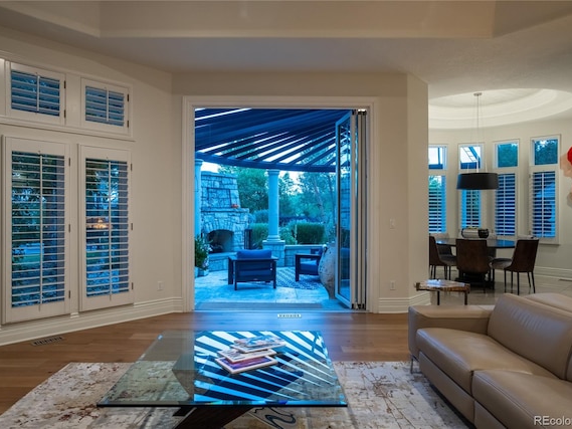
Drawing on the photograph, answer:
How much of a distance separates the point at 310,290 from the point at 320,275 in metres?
0.35

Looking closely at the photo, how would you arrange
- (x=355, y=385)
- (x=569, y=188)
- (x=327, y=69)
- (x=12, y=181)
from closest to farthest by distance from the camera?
(x=355, y=385), (x=12, y=181), (x=327, y=69), (x=569, y=188)

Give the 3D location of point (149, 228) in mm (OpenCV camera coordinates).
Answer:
(-1773, 183, 4792)

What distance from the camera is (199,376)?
213 centimetres

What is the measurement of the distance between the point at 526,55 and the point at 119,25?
15.2 feet

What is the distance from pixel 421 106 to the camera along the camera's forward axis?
5.18 meters

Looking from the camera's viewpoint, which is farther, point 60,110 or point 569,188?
point 569,188

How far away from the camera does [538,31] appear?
12.9ft

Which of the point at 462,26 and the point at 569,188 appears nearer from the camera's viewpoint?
the point at 462,26

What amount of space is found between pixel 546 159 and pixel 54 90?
8.58 metres

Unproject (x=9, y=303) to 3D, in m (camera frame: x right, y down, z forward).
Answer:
(-2.81, 0.91, 3.72)

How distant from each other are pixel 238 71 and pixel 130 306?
10.9 ft

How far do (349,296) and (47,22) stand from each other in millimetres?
4780

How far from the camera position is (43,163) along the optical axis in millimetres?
3963

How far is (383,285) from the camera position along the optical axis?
503 centimetres

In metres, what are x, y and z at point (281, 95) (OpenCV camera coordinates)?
(-0.06, -1.57, 4.95)

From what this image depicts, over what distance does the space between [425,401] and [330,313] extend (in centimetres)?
232

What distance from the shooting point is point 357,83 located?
5020 millimetres

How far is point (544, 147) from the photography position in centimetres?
767

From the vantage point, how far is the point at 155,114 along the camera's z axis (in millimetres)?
4836

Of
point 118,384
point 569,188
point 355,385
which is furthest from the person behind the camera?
point 569,188

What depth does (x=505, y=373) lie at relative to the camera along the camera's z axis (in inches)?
81.9

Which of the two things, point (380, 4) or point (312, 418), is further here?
point (380, 4)
